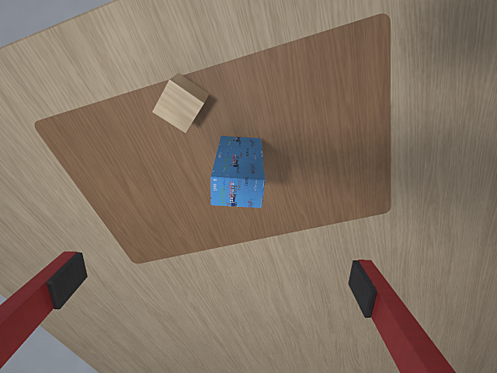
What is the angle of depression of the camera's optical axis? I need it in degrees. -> About 58 deg.
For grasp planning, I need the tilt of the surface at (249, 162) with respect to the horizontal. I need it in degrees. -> About 90 deg.
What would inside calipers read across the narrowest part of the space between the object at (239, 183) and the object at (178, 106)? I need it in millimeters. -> About 39 millimeters.
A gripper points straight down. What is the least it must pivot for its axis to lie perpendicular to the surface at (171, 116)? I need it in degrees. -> About 0 deg.
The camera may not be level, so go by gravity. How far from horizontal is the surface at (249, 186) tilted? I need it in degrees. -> About 0 deg.
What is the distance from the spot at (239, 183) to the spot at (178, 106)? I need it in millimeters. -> About 108 millimeters.
